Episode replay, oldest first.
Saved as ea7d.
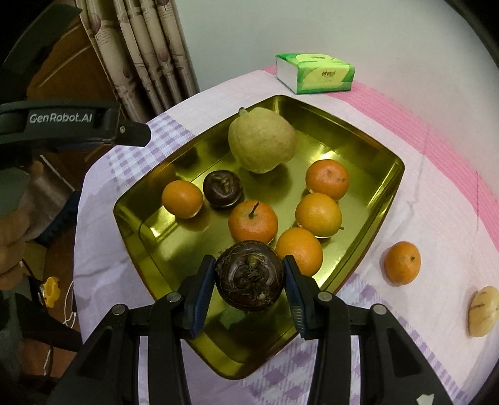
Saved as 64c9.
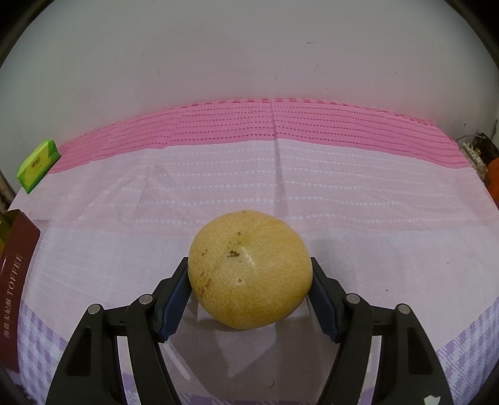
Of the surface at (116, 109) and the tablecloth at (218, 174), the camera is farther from the surface at (116, 109).
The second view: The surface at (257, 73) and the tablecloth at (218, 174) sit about 23.7 centimetres from each other.
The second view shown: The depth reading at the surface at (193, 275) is 9.6 centimetres.
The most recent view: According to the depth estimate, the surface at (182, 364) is 8.8 centimetres from the camera.
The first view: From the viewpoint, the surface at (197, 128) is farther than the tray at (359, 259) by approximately 16.6 centimetres.
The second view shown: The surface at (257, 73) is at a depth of 28.5 centimetres.
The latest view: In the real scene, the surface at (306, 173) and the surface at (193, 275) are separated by 15.3 centimetres, point to point.
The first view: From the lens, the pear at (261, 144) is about 16.1 centimetres away.
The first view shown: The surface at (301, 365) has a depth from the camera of 11.5 centimetres.
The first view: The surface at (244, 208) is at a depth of 15.9 centimetres.
